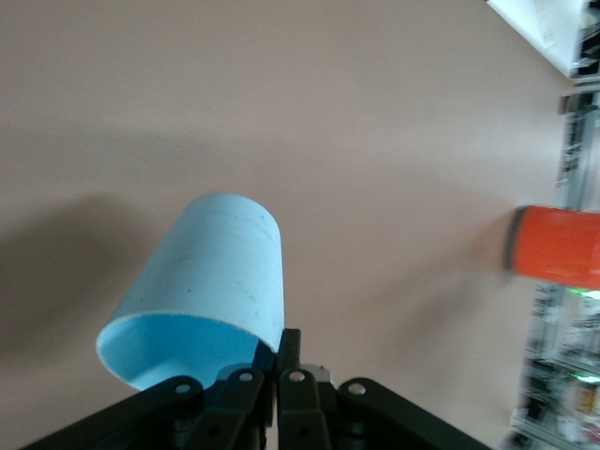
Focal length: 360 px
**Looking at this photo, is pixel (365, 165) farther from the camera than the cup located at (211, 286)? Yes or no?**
yes

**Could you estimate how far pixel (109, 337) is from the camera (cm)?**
Roughly 13.8 cm from the viewpoint.

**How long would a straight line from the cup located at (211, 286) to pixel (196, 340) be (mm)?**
That's roughly 62 mm.

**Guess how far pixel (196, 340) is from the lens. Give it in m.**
Close to 0.178 m.

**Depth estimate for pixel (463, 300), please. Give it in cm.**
It's about 71.5 cm away.

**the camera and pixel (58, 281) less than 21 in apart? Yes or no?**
yes

